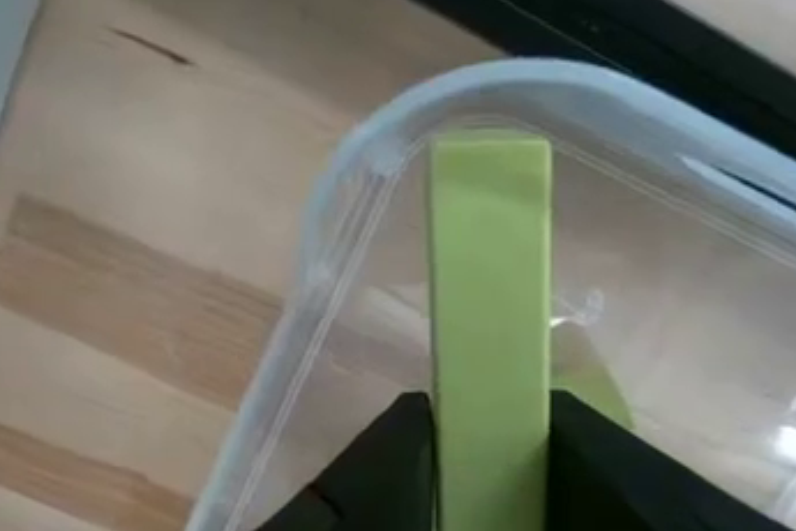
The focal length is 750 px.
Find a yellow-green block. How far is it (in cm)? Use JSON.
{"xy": [490, 165], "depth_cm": 8.3}
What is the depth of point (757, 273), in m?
0.163
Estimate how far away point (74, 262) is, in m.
0.161
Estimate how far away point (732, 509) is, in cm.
6.9
